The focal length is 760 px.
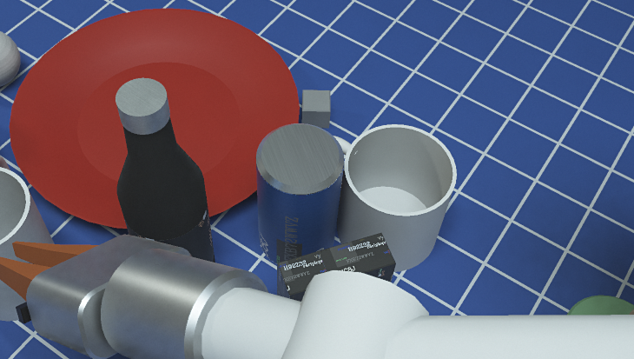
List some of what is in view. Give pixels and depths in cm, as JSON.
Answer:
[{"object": "plate", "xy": [201, 83], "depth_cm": 75.5}, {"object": "can", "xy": [298, 190], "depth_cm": 54.7}]

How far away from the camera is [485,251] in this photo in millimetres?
664

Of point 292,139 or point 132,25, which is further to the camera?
point 132,25

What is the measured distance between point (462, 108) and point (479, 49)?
86 mm

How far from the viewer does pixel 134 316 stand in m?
0.379

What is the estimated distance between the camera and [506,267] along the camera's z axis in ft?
2.153

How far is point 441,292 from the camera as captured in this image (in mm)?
639

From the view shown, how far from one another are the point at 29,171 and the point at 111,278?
306 mm

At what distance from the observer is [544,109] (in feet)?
2.496

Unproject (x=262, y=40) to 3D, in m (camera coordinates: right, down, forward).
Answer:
(-0.055, -0.140, 0.765)

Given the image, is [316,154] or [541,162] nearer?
[316,154]

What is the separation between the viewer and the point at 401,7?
0.837m

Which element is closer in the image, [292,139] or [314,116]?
[292,139]

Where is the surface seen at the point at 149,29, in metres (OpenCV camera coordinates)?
(-0.172, -0.154, 0.778)

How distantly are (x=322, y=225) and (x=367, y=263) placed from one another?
54 millimetres

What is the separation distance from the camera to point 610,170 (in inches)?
28.38

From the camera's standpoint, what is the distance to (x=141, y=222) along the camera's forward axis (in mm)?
508

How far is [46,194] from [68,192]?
1.8 centimetres
